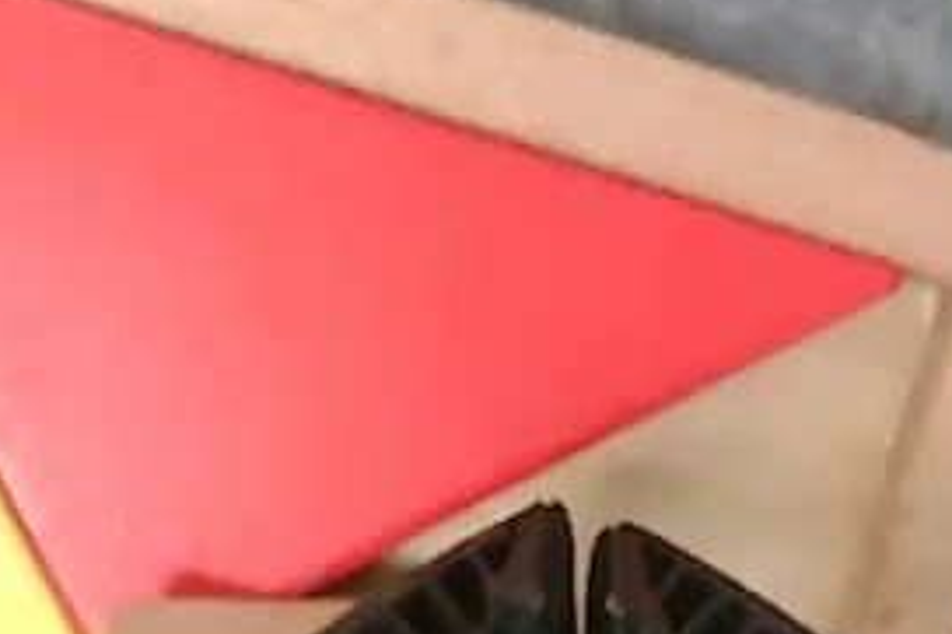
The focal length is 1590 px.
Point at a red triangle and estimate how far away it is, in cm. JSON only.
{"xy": [253, 313], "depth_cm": 12.9}
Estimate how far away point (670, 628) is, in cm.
11.1
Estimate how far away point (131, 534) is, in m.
0.129
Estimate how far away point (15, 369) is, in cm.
12.8
